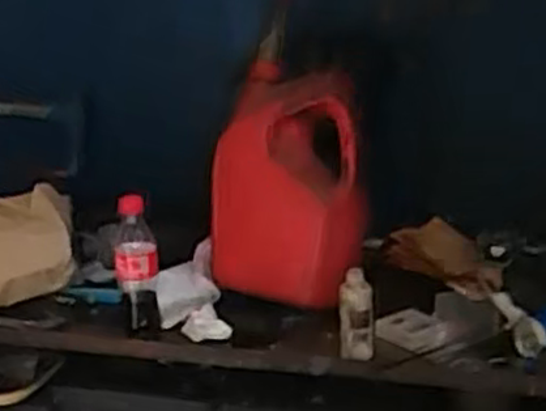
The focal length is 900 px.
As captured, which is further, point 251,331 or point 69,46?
point 69,46

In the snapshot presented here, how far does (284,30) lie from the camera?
1.318 metres

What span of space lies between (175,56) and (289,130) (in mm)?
356

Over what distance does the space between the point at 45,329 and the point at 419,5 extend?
0.665m

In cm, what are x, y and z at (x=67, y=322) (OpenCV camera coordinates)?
(-28.2, 16.0, 122.0)

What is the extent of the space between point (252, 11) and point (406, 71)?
0.247m

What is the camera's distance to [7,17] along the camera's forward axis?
4.905ft

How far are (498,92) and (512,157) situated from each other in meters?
0.094

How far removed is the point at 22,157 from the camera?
150.8 cm

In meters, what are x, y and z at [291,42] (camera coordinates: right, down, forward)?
(0.027, -0.233, 1.320)

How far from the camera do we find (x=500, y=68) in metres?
1.258

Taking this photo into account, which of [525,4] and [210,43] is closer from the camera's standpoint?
[525,4]

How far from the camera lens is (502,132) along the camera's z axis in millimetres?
1274

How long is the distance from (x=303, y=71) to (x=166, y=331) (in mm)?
395

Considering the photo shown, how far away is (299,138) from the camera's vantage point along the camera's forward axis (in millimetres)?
1164

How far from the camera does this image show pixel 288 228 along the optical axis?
3.939ft

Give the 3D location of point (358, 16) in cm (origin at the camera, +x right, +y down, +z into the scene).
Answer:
(11.7, -25.9, 126.8)

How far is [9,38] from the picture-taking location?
1502 mm

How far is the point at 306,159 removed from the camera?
1160 millimetres

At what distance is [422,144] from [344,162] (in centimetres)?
16.3

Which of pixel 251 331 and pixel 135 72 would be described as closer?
pixel 251 331
